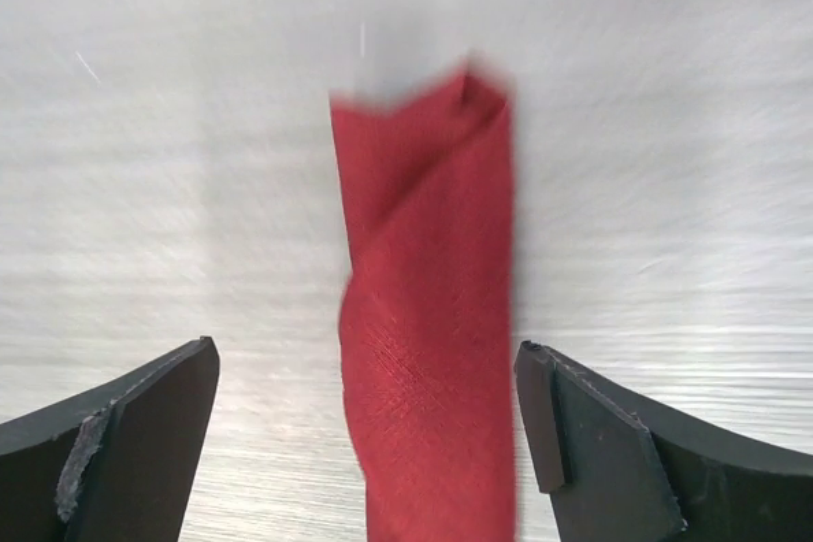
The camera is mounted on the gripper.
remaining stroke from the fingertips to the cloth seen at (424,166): 9cm
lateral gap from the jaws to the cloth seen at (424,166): 2cm to the right
